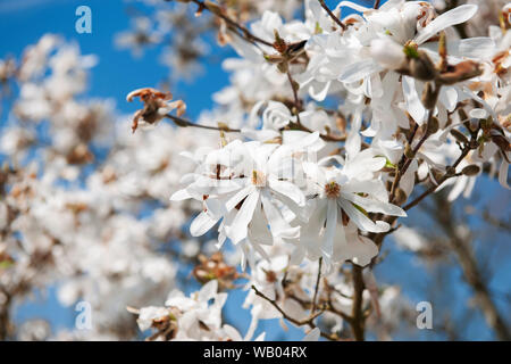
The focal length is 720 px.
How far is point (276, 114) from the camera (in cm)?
57.2
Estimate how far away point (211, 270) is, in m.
0.65
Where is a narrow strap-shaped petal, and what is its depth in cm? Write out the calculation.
Pixel: (446, 22)
Edge pixels: (416, 39), (476, 6)
Apparent size = √((476 − 416)² + (39 − 6)²) = 68 px
True size ≈ 4.4 cm
Distance from the camera = focal length × true size / apparent size = 720 × 4.4 / 68 = 46.6 cm
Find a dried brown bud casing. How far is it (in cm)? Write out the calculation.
Pixel: (461, 72)
Edge pixels: (438, 80), (480, 66)
Apparent size = √((480 − 438)² + (80 − 66)²) = 44 px
True size ≈ 2.4 cm
Distance from the camera = focal length × true size / apparent size = 720 × 2.4 / 44 = 39.3 cm
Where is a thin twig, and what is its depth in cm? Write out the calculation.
Pixel: (294, 320)
Edge pixels: (252, 288), (337, 338)
Apparent size = √((337 − 252)² + (338 − 288)²) = 99 px
True size ≈ 7.8 cm
Distance from the camera = focal length × true size / apparent size = 720 × 7.8 / 99 = 56.7 cm
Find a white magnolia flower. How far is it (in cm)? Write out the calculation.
Pixel: (345, 207)
Edge pixels: (326, 261), (370, 156)
Apparent size = √((370 − 326)² + (261 − 156)²) = 114 px
True size ≈ 7.5 cm
Distance from the camera = focal length × true size / apparent size = 720 × 7.5 / 114 = 47.4 cm
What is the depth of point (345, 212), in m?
0.47
